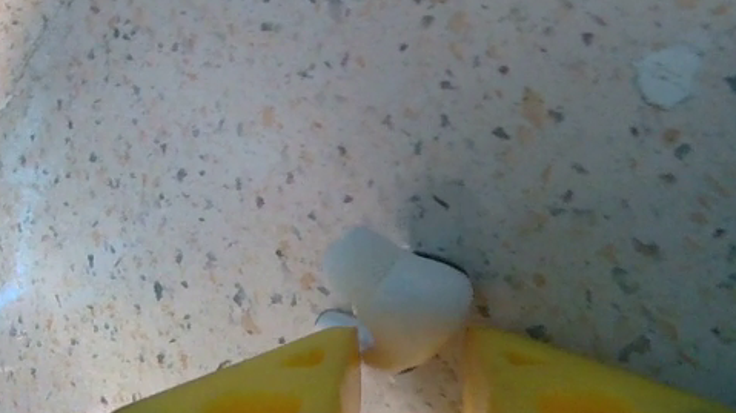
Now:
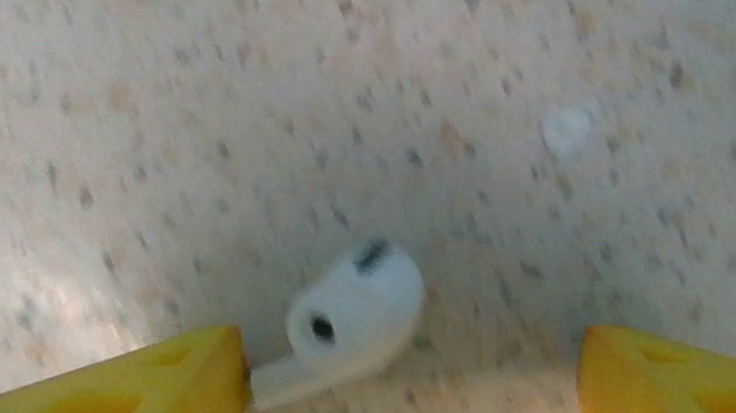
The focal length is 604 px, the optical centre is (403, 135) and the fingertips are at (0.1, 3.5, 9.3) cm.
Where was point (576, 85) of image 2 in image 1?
[673, 15]
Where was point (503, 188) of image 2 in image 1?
[601, 152]
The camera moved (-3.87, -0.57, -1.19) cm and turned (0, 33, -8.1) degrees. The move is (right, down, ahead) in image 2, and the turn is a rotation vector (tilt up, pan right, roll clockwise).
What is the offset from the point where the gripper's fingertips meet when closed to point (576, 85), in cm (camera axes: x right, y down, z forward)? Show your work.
Same point in image 1: (673, 15)
Lens distortion: small
Without the rotation = (673, 15) rotated by (0, -33, 8.1) degrees = (322, 37)
Shift in x = 322 - 576 = -254 px
Pixels from centre = 322 - 403 = -81 px
Depth = (focal length × move right - pixels from centre × move ahead) / shift = (604 × (-3.87) - (-81) × (-1.19)) / (-254) = (-2337.48 - 96.39) / (-254) = -2433.87 / (-254) = 9.6 cm
Right of the camera = (x - centre x) × depth / focal length = (576 - 403) × 9.6 / 604 = 2.7 cm
Down from the camera = (y - centre y) × depth / focal length = (85 - 135) × 9.6 / 604 = -0.8 cm
Offset = (right, down, depth) - fingertips = (2.7, -0.8, 9.6) - (0.1, 3.5, 9.3) = (2.6, -4.3, 0.3) cm
Would the fingertips close on that exact spot? no
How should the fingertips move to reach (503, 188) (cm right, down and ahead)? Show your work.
Same point in image 1: (601, 152)
Lens distortion: small
Without the rotation = (601, 152) rotated by (0, -33, 8.1) degrees = (240, 154)
Shift in x = 240 - 503 = -263 px
Pixels from centre = 240 - 403 = -163 px
Depth = (focal length × move right - pixels from centre × move ahead) / shift = (604 × (-3.87) - (-163) × (-1.19)) / (-263) = (-2337.48 - 193.97) / (-263) = -2531.45 / (-263) = 9.6 cm
Right of the camera = (x - centre x) × depth / focal length = (503 - 403) × 9.6 / 604 = 1.6 cm
Down from the camera = (y - centre y) × depth / focal length = (188 - 135) × 9.6 / 604 = 0.8 cm
Offset = (right, down, depth) - fingertips = (1.6, 0.8, 9.6) - (0.1, 3.5, 9.3) = (1.5, -2.7, 0.3) cm
Would the fingertips close on that exact spot? no
